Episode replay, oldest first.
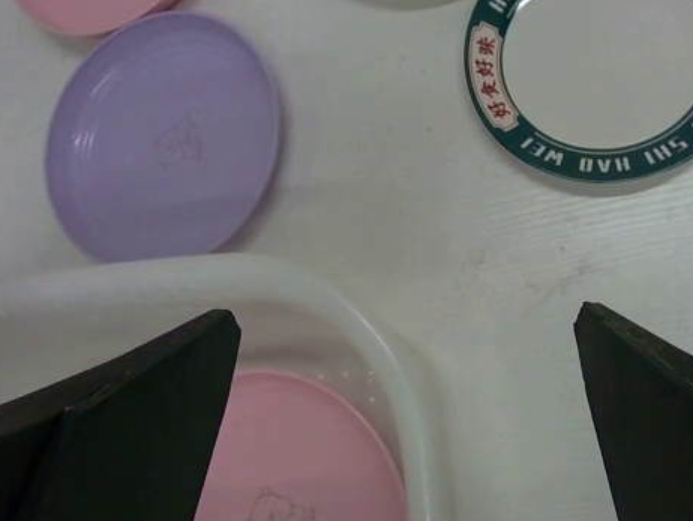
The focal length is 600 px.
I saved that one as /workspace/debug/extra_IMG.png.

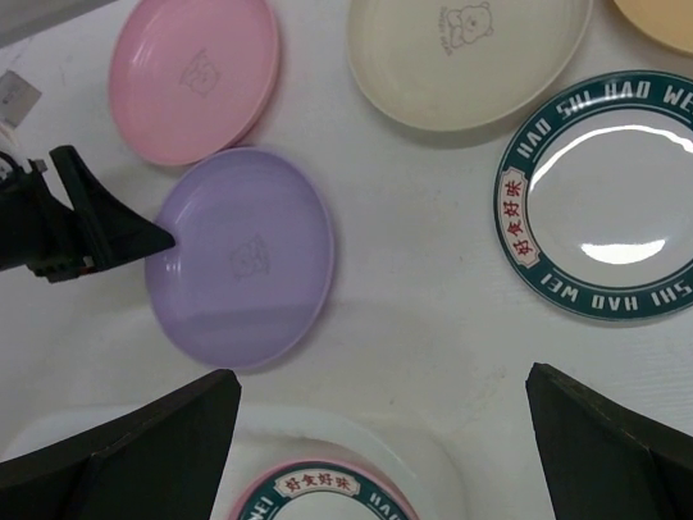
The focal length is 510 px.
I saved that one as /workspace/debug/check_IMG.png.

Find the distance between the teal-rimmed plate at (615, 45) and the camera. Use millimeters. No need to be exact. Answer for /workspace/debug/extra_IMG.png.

384 millimetres.

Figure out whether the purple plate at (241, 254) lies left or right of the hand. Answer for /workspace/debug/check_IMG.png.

Left.

